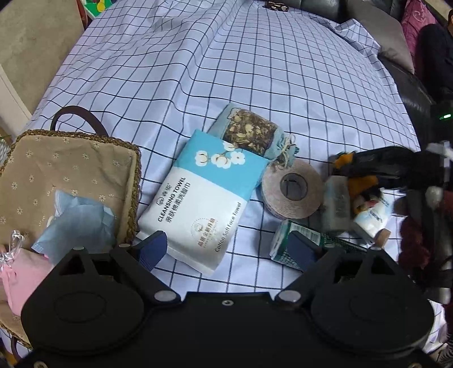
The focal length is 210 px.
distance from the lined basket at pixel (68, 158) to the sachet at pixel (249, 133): 23.8 centimetres
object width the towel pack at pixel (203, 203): 9.4 centimetres
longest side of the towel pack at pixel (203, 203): 14.8 centimetres
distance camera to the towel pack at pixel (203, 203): 22.1 centimetres
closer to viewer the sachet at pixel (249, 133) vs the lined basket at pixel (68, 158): the lined basket
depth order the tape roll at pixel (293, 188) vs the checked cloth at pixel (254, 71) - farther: the checked cloth
